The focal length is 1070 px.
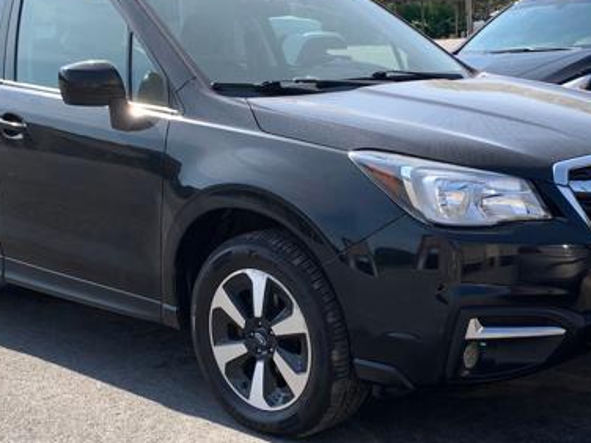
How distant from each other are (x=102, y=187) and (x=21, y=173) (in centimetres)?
59

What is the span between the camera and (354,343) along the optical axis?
3.71 meters

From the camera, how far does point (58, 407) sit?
451 centimetres

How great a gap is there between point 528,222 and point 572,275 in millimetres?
224

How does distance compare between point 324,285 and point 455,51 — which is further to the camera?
point 455,51

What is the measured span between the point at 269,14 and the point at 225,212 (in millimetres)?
1091

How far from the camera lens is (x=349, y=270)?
365cm

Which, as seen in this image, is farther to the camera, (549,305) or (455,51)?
(455,51)

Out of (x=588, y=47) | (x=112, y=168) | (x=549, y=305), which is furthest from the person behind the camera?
(x=588, y=47)

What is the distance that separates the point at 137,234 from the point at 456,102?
1.39 metres

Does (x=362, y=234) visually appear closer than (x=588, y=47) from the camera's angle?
Yes

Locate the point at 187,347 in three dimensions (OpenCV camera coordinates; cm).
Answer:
(-53, 62, 524)

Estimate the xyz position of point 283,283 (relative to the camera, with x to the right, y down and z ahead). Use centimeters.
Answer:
(-4, 22, 386)

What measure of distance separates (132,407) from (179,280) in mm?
596

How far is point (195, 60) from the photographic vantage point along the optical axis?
14.3 ft

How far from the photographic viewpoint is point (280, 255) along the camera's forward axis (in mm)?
3854

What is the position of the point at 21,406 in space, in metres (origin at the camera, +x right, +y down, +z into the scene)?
(-1.16, 0.78, 4.55)

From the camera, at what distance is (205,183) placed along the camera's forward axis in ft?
13.4

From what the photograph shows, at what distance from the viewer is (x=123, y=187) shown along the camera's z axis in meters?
4.41

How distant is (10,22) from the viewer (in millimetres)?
5151

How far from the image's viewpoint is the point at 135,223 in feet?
14.4

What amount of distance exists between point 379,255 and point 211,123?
3.15 ft

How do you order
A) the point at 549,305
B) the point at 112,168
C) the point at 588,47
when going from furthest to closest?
1. the point at 588,47
2. the point at 112,168
3. the point at 549,305
